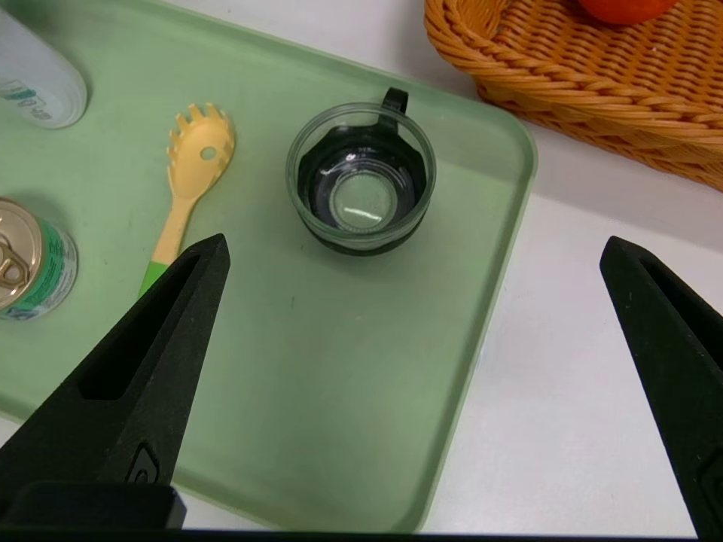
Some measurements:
<question>How far from the camera would you say the orange basket at (653,98) is? No need to be exact.</question>
<answer>~8 inches</answer>
<question>How far is the point at (576,367) from me, looking through this camera? No need to be exact.</question>
<answer>~11 inches</answer>
<question>Where along the depth axis is the point at (422,507), counting from the camera? No need to be exact.</question>
<answer>~10 inches</answer>
<question>How far from the camera would you say the point at (268,25) is? No need to be exact.</question>
<answer>~13 inches</answer>
<question>Which is the closer of the two, the point at (297,503) or the point at (194,139)?</question>
<answer>The point at (297,503)</answer>
<question>Estimate the camera's range to the point at (199,221). No need to be exact.</question>
<answer>~12 inches</answer>
<question>What's the straight distance from the orange basket at (653,98) over to the point at (576,367)? No need to be exact.</question>
<answer>~6 inches</answer>
<question>Work out how far the point at (28,407) is from the camera's viewpoint. No need to be exact.</question>
<answer>~11 inches</answer>
